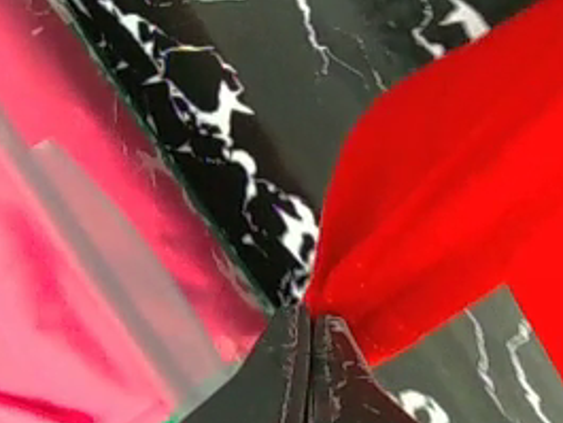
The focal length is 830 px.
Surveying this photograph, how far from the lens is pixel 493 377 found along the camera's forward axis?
266 millimetres

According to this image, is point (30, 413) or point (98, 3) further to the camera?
point (30, 413)

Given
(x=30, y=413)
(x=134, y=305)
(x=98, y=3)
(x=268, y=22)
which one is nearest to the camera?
(x=134, y=305)

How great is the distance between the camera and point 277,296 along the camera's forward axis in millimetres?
296

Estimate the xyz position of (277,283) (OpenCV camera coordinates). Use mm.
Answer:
(-1, 26, 293)

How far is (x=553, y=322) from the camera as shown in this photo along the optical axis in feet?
0.78

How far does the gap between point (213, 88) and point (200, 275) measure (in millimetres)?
64

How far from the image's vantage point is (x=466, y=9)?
232 mm

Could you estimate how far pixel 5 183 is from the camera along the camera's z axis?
26.5 centimetres

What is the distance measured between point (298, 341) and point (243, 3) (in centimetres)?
16.5

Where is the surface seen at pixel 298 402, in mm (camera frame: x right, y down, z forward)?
(2, 23, 98)

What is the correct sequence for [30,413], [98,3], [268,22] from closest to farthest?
[268,22] → [98,3] → [30,413]

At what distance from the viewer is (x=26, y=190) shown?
0.679ft

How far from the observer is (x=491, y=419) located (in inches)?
10.69

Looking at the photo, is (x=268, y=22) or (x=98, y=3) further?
(x=98, y=3)

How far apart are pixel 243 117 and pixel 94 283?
3.66 inches

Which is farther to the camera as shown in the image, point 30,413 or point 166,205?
point 30,413

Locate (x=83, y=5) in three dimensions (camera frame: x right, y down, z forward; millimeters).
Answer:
(-68, -72, 293)

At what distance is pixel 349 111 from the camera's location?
25.9 cm

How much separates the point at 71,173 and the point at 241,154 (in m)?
0.09

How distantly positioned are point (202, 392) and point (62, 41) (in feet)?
0.40

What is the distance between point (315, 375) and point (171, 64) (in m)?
0.19

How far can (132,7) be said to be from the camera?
28.4 cm
